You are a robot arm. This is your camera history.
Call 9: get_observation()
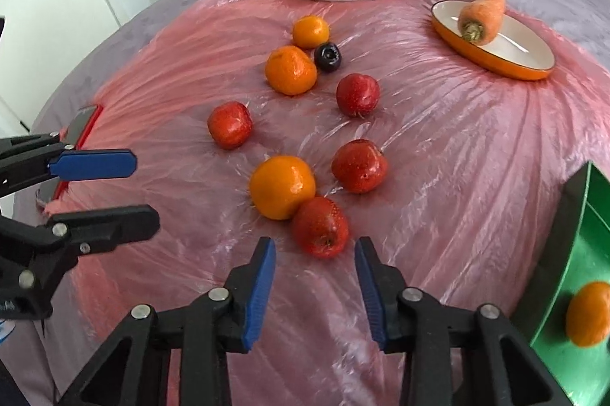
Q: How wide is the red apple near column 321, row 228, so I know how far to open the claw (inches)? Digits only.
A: 1.2
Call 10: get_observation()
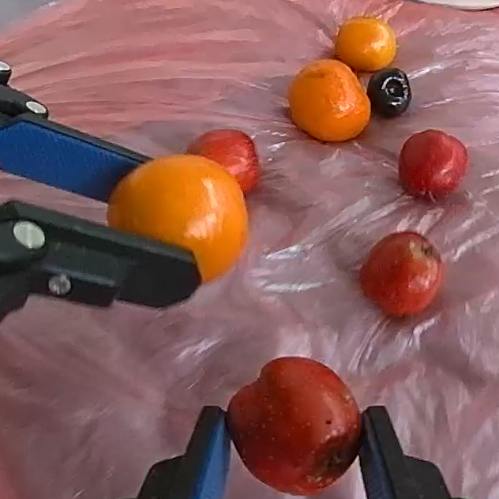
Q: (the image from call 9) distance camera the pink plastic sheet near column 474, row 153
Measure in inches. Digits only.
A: 6.3
